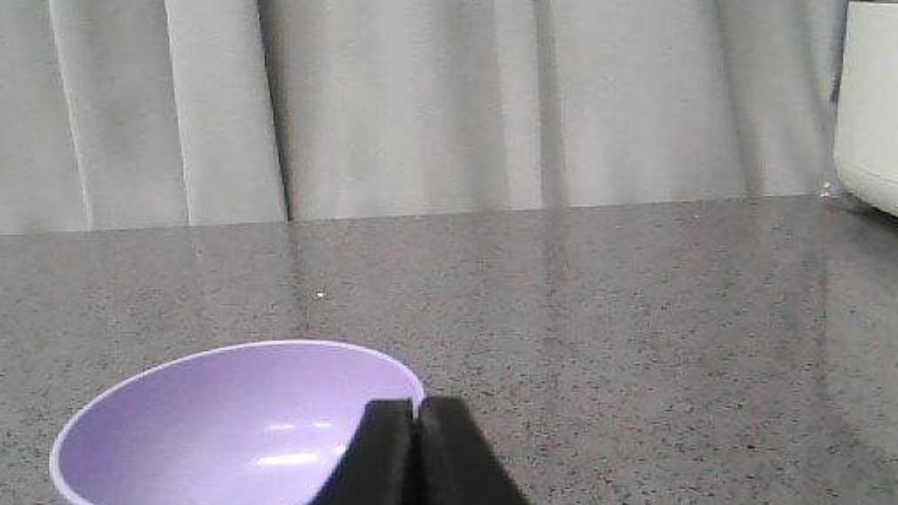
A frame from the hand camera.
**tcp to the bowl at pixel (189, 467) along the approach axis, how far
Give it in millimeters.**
201 mm

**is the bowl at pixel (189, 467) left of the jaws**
yes

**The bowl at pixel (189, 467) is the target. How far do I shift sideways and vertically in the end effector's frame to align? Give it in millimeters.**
90 mm to the left, 143 mm down

